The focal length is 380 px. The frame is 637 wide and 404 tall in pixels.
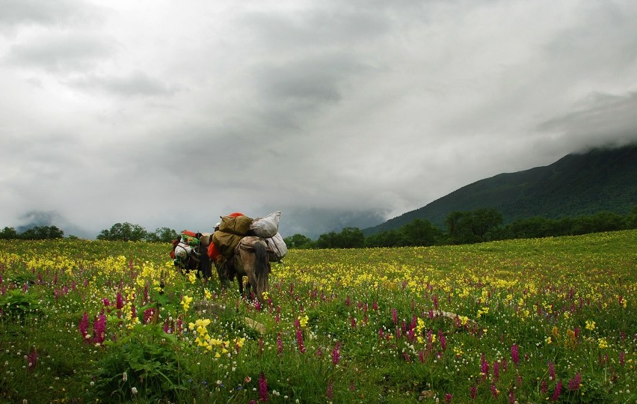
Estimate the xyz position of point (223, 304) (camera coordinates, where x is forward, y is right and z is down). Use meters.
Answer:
(8.68, -2.20, 2.38)

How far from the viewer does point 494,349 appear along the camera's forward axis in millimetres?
7719

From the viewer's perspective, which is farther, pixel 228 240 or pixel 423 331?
pixel 228 240

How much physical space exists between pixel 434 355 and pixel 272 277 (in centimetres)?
956

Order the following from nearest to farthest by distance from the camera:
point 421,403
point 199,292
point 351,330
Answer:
point 421,403 < point 351,330 < point 199,292

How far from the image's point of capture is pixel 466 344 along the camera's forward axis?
8008mm

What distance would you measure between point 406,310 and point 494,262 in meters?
25.9

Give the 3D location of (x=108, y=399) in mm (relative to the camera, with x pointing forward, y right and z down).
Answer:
(4164, -2334, 2185)

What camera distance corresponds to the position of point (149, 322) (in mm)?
5281

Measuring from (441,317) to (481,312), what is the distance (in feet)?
3.43

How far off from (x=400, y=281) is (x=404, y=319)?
863 centimetres

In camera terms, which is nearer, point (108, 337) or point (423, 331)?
point (108, 337)

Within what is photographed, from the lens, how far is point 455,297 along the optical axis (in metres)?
12.5

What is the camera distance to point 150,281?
1105cm

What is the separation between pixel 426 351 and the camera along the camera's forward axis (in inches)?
273

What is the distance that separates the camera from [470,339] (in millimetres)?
8172

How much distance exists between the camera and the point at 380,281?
17016 millimetres

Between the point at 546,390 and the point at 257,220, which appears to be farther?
the point at 257,220

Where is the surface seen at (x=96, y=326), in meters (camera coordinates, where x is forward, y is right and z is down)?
(4.74, -2.81, 1.57)

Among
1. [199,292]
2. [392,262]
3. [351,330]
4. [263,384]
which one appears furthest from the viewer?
[392,262]

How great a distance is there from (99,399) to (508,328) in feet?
28.7

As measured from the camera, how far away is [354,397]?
16.8ft

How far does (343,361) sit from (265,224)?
5071mm
